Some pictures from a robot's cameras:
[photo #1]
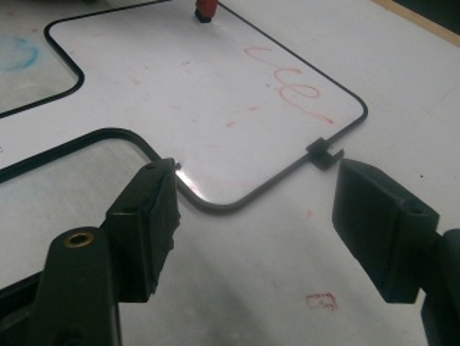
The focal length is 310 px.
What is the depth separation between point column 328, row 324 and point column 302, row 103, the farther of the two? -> 88 millimeters
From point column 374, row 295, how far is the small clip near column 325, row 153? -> 85 millimeters
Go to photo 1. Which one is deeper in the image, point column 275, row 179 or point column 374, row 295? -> point column 275, row 179
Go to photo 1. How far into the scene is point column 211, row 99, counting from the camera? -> 209 millimeters
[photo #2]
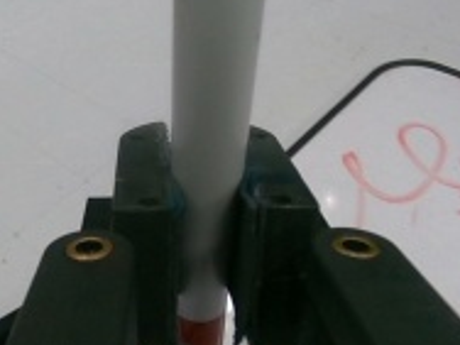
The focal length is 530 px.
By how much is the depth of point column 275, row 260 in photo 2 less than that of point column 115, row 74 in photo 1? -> 130 millimeters
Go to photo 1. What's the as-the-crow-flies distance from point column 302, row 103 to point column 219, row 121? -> 67 millimeters
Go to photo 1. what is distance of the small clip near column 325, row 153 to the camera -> 195 millimeters
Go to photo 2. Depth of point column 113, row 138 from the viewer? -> 193 millimeters
